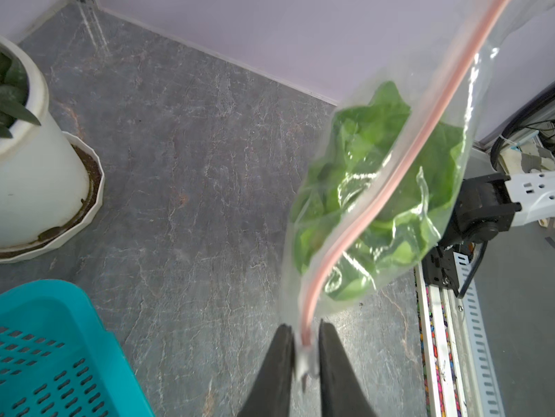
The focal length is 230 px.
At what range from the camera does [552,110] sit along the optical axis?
1.534 feet

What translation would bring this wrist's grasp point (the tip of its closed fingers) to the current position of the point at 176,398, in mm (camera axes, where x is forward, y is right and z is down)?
(172, -117, 143)

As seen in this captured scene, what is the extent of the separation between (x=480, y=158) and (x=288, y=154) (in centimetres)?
55.9

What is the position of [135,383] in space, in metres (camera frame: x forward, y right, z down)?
(0.187, -0.104, 0.122)

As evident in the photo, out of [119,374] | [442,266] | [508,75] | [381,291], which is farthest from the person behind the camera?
[508,75]

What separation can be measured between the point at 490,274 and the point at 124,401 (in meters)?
0.600

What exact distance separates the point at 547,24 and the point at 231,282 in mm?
701

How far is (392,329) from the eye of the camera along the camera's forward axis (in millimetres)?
348

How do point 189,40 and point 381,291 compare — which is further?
point 189,40

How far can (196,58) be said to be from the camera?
1.583 ft

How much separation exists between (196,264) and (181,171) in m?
0.139

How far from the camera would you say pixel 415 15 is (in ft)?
1.300

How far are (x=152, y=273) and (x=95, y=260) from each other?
0.208ft

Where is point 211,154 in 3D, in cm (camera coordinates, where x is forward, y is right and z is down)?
(40.0, -10.7, -8.4)

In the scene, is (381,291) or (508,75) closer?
(381,291)

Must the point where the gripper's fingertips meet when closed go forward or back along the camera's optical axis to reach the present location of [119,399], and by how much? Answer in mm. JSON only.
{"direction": "forward", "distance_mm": 86}

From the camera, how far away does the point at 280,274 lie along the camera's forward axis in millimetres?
345

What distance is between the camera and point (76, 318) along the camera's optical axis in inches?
7.73

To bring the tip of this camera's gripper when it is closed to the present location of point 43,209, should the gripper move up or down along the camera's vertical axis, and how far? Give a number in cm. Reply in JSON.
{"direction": "up", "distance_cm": 4.8}

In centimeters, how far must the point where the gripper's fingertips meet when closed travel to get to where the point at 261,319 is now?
23.9

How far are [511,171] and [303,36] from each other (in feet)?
2.063

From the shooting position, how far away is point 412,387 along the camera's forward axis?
1.051 ft

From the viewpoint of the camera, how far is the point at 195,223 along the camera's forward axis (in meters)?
0.348

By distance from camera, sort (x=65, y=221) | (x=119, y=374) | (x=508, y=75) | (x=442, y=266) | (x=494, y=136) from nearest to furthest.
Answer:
(x=119, y=374), (x=65, y=221), (x=442, y=266), (x=508, y=75), (x=494, y=136)

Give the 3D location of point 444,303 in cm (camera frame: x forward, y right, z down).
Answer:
(38.8, 29.8, 15.7)

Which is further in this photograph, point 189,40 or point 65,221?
point 189,40

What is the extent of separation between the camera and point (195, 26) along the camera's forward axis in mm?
485
